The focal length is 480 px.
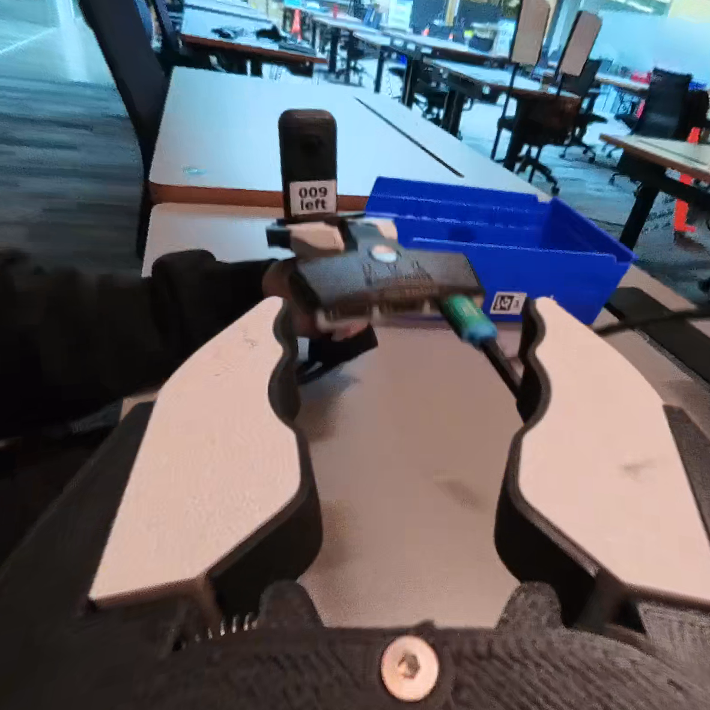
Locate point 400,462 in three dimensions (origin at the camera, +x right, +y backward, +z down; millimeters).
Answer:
(38, -380, 83)

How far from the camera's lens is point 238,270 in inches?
16.22

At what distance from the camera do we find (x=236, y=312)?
1.360ft

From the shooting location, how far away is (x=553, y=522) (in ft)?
0.220

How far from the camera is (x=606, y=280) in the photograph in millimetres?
543

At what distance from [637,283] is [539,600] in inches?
31.92

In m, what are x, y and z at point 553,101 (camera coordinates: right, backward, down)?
(1.397, -3.159, -1.779)

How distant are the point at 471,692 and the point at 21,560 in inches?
2.33

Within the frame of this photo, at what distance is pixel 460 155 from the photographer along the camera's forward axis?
1.180 metres

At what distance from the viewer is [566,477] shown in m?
0.073

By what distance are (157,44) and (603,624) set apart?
4.303 meters

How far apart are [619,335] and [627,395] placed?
0.578m

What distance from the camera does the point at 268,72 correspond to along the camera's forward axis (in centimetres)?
335.9

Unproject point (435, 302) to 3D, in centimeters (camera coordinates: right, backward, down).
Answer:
(4.1, -23.7, -2.7)

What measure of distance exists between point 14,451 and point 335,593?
314 millimetres

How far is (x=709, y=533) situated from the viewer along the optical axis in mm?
63

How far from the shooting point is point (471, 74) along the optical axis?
3276 millimetres

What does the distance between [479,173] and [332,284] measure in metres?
0.948
